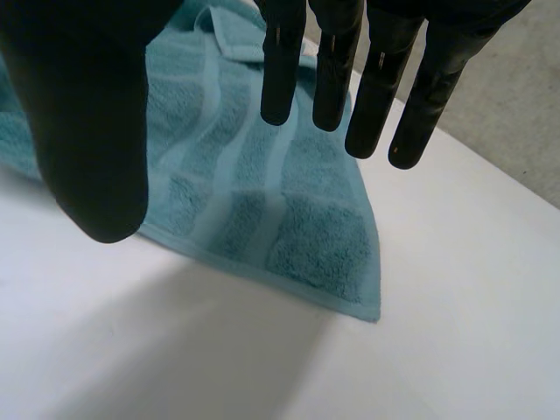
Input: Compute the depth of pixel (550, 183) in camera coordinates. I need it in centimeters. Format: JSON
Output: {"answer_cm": 56.3}
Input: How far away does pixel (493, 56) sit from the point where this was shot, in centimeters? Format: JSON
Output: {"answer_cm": 55.5}
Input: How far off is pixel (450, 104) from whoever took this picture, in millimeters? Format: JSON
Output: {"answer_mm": 613}
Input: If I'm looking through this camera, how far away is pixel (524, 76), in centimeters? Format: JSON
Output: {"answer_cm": 54.0}
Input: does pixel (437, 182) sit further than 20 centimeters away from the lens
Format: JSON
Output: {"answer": true}
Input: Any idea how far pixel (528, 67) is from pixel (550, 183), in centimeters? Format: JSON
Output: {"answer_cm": 19.0}
